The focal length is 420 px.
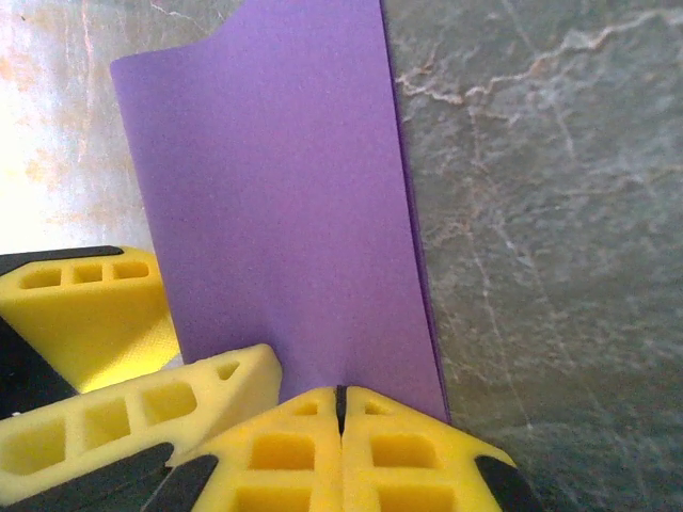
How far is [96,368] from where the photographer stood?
13.4cm

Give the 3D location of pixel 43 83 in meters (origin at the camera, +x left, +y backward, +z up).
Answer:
(0.217, -0.296, 0.121)

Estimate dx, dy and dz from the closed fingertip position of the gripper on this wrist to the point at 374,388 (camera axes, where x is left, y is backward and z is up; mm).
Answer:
(-5, 8, 7)

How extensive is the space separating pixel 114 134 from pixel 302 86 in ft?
0.49

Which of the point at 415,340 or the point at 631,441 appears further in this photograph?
the point at 415,340

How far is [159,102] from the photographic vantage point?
113 millimetres

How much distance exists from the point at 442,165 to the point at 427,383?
39mm

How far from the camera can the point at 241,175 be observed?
0.10 metres

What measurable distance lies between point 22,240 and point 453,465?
688 millimetres

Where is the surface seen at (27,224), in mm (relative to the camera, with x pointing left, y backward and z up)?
(442, -572, 39)

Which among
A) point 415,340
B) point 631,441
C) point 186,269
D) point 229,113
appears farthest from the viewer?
point 186,269

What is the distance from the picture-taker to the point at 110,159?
0.20m

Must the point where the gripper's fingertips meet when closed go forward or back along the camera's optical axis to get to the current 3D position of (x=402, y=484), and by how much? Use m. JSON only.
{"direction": "back", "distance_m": 0.035}

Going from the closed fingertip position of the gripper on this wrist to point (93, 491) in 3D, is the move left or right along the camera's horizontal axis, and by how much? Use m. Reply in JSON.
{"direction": "left", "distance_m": 0.042}

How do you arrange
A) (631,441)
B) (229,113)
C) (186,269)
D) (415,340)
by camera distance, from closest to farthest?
(631,441) < (415,340) < (229,113) < (186,269)

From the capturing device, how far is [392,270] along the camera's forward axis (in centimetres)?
7.5

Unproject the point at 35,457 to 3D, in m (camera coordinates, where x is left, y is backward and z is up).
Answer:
(0.060, -0.080, -0.039)

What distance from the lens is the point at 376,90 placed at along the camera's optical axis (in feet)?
0.22

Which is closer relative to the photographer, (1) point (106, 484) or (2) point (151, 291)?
(1) point (106, 484)

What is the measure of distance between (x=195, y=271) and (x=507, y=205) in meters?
0.09

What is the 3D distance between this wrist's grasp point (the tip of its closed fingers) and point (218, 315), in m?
0.05

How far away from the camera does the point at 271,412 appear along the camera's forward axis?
0.08 metres

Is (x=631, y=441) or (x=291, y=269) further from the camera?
(x=291, y=269)

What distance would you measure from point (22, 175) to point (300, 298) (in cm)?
64.4

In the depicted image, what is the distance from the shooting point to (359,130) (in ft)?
0.24

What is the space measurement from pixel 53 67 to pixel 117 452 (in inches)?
10.75

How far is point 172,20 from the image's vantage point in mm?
119
